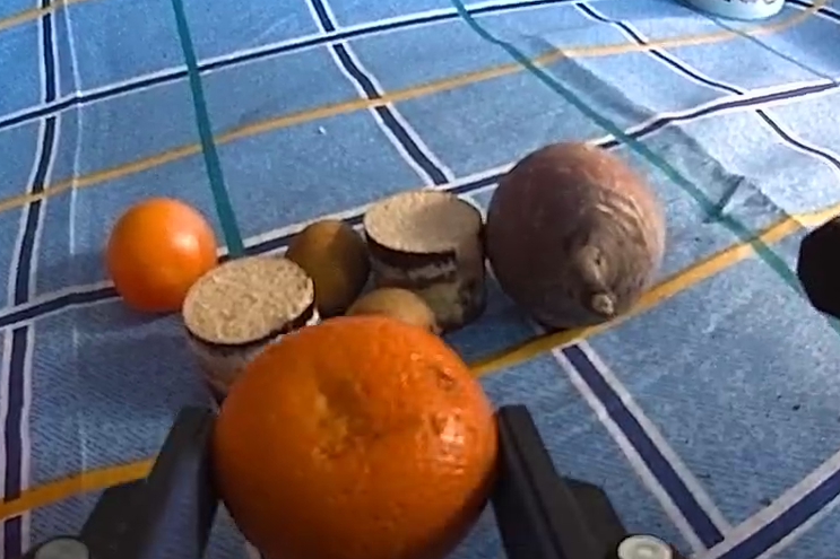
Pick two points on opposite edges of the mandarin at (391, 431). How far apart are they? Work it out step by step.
Actual span ≈ 4.4 cm
Edge pixels: (235, 521), (477, 382)
Apparent span = sqrt((477 - 235)^2 + (521 - 382)^2) = 279 px
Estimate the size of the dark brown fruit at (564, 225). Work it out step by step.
Actual span ≈ 4.7 cm
Edge pixels: (509, 170), (636, 297)
Apparent span = sqrt((636 - 509)^2 + (297 - 170)^2) = 180 px
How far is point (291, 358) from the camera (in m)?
0.108
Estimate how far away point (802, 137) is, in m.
0.250
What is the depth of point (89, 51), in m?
0.352
